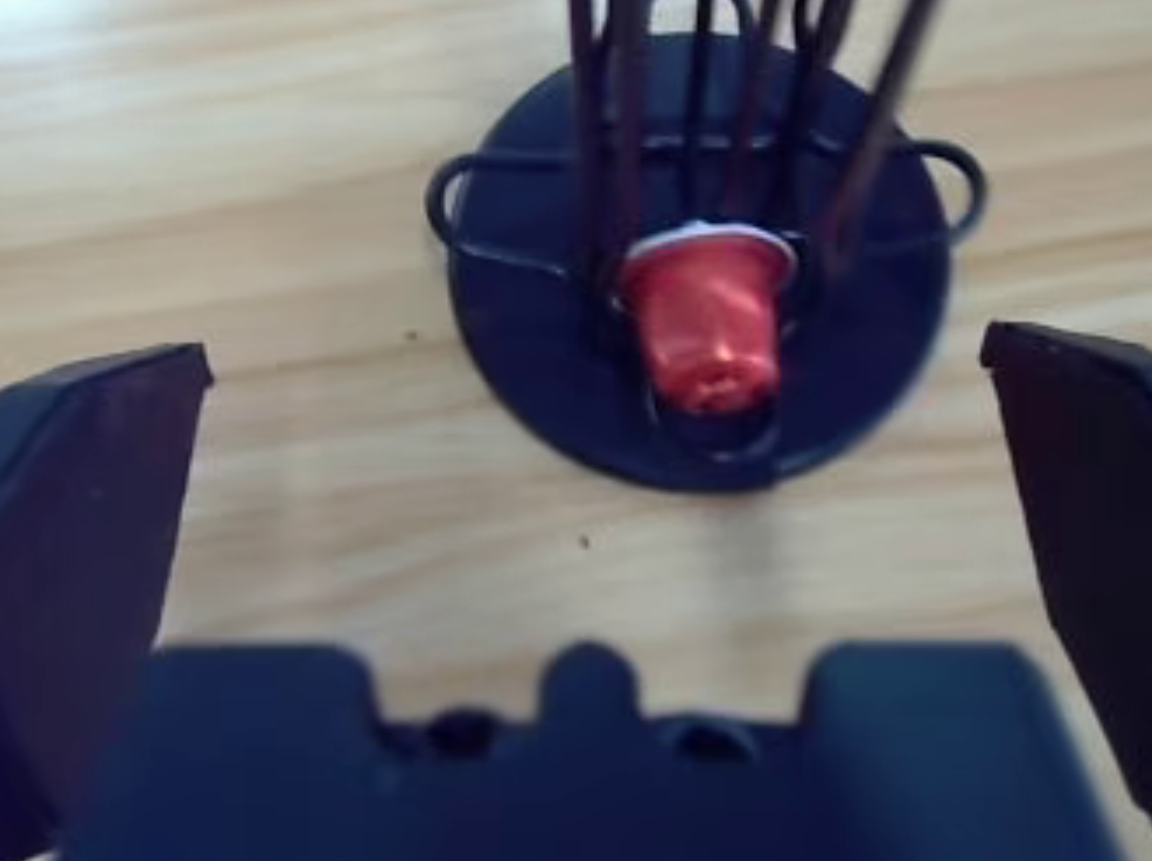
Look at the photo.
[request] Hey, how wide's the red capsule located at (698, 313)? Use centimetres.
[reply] 2.8
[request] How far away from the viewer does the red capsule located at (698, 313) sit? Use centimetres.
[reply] 18.6
